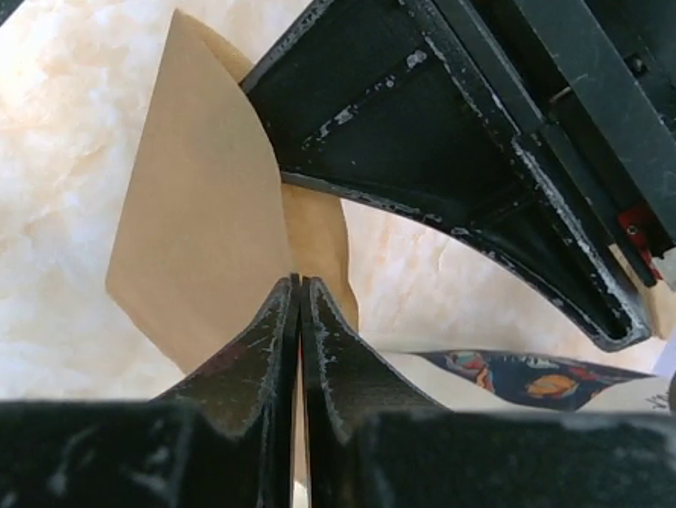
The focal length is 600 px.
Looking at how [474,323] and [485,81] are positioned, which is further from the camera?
[474,323]

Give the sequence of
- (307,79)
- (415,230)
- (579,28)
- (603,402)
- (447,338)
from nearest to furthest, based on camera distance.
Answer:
(579,28) < (307,79) < (603,402) < (415,230) < (447,338)

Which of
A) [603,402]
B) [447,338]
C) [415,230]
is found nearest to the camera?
[603,402]

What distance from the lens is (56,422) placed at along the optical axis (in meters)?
0.03

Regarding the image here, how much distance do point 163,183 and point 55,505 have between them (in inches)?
6.22

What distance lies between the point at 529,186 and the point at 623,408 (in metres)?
0.23

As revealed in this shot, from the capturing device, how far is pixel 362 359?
0.10m

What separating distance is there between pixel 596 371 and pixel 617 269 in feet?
0.83

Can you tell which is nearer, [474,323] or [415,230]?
[415,230]

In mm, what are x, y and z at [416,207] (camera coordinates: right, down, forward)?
(19, -11, 144)

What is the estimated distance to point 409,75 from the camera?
13.2 cm

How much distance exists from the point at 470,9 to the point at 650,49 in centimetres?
3.8

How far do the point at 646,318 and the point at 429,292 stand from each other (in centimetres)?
31.7

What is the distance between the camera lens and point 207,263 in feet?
0.59

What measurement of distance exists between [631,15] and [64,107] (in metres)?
0.24

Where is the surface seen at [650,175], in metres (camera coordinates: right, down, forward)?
(0.062, -0.016, 0.118)

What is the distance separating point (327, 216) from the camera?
15.2 cm

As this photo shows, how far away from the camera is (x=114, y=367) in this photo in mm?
319

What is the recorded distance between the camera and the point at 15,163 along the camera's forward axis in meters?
0.26

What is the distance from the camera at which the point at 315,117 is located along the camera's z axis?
149 millimetres

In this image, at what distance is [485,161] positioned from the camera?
0.441ft

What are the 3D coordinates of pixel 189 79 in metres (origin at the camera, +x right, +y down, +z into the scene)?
(-0.041, -0.048, 0.160)
